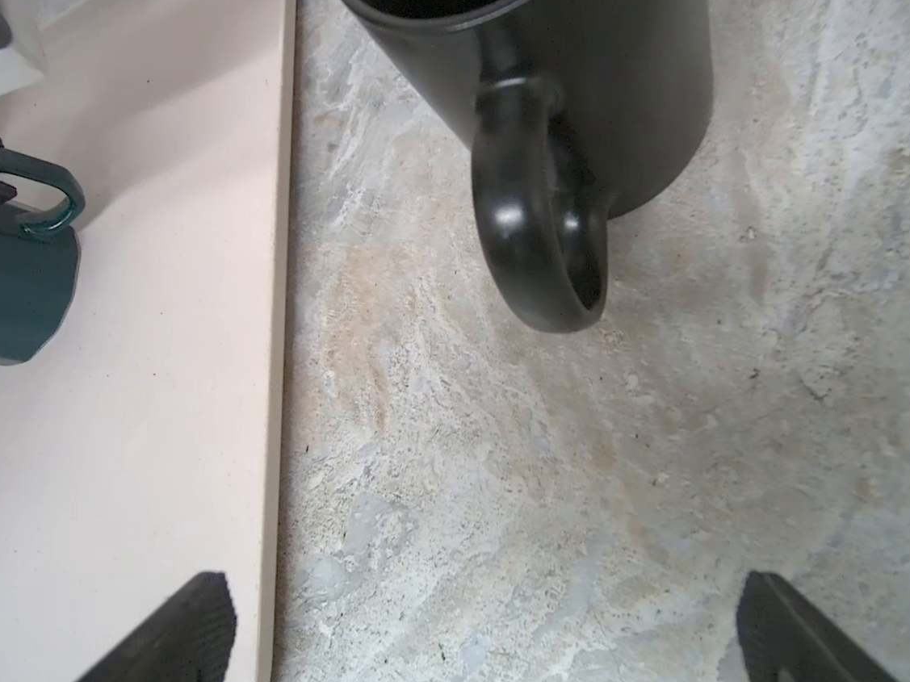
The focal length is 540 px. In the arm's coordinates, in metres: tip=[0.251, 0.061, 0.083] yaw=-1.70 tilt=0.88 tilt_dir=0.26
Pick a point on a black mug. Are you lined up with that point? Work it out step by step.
Black mug: pixel (559, 39)
Going straight down, the gripper lands at: (596, 552)
Error right in the image ≈ 0.021 m (measured parallel to the ground, though from here the point appears left of the landing spot)
Error up in the image ≈ 0.094 m
Image right, in the arm's axes = (cos(yaw), sin(yaw)) = (cos(-1.70), sin(-1.70)) = (-0.129, -0.992)
Image up, in the arm's axes = (-sin(yaw), cos(yaw)) = (0.992, -0.129)
Move = error right × image right + error up × image up = 0.021 × (-0.129, -0.992) + 0.094 × (0.992, -0.129) = (0.091, -0.033) m
Target = tip + move = (0.251, 0.061) + (0.091, -0.033) = (0.342, 0.028) m
Length of the move = √(0.091² + (-0.033)²) = 0.097 m
Lined up (within 0.02 m)? 0.097 ≥ 0.02, so no
